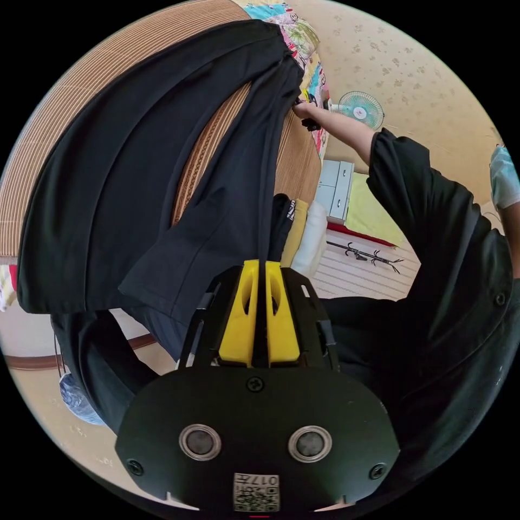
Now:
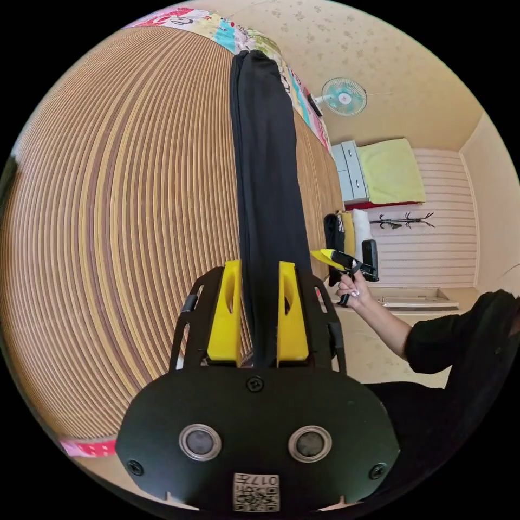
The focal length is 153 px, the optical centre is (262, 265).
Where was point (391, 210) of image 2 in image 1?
[362, 243]
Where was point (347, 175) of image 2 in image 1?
[332, 191]
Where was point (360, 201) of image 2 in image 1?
[335, 220]
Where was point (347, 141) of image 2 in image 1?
[347, 161]
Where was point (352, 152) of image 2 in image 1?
[347, 173]
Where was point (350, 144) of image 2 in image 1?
[349, 166]
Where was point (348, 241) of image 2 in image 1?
[294, 233]
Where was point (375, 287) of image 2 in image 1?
hidden
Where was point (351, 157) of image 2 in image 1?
[344, 177]
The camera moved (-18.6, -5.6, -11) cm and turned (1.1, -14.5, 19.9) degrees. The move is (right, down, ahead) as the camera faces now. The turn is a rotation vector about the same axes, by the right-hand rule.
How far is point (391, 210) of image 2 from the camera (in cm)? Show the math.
Same point in image 1: (362, 243)
Lens distortion: too large to triangulate
Estimated depth: about 159.8 cm
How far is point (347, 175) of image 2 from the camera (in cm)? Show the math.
Same point in image 1: (332, 191)
Lens distortion: too large to triangulate
Estimated depth: about 160.9 cm
